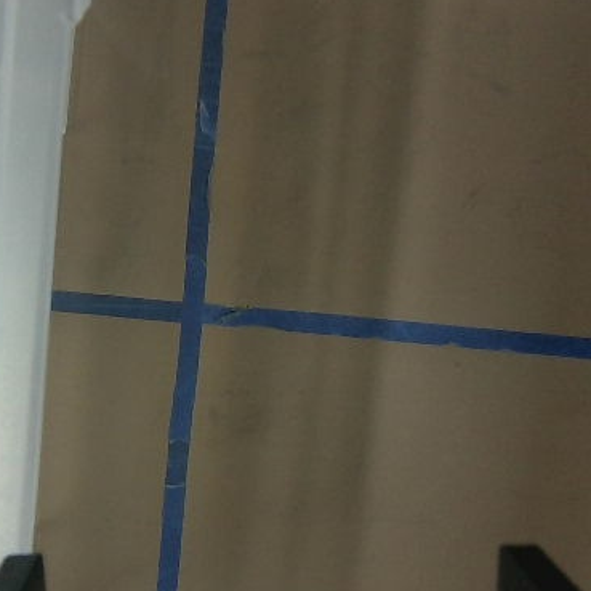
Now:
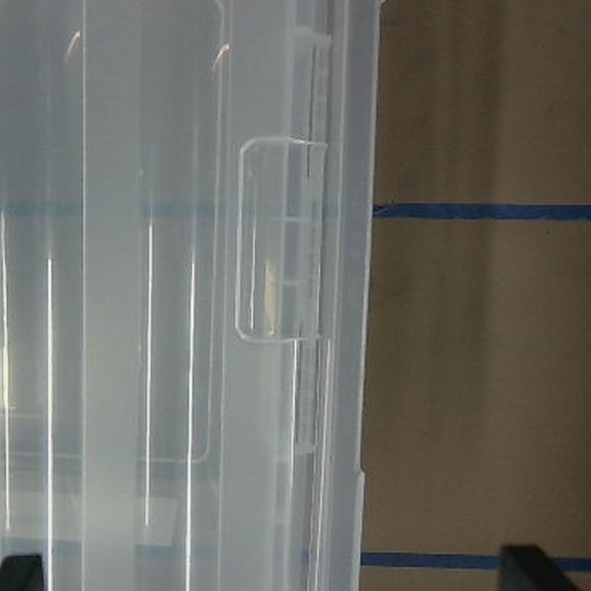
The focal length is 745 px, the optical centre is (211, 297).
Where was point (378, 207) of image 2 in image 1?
[227, 310]
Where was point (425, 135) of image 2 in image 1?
[297, 216]
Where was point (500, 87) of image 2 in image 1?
[406, 158]
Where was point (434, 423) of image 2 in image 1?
out of view
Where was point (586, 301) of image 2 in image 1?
[506, 463]
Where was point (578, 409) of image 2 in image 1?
out of view
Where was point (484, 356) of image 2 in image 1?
[361, 526]
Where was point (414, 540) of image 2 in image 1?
out of view
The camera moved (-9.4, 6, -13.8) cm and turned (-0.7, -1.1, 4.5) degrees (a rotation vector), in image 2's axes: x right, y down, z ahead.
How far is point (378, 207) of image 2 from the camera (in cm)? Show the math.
Same point in image 1: (227, 310)
Lens distortion: small
Corrected for the turn = (227, 310) rotated by (0.7, 1.1, -4.5) degrees = (242, 299)
Shift in x = 242 - 378 = -136 px
Pixels from centre = 242 - 211 = 31 px
Depth = (focal length * move right - pixels from centre * move ahead) / shift = (745 * (-9.4) - 31 * (-13.8)) / (-136) = (-7003 - (-427.8)) / (-136) = -6575.2 / (-136) = 48.3 cm
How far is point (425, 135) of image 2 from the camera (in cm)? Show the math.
Same point in image 1: (297, 216)
Lens distortion: small
Corrected for the turn = (297, 216) rotated by (0.7, 1.1, -4.5) degrees = (305, 199)
Shift in x = 305 - 425 = -120 px
Pixels from centre = 305 - 211 = 94 px
Depth = (focal length * move right - pixels from centre * move ahead) / shift = (745 * (-9.4) - 94 * (-13.8)) / (-120) = (-7003 - (-1297.2)) / (-120) = -5705.8 / (-120) = 47.5 cm
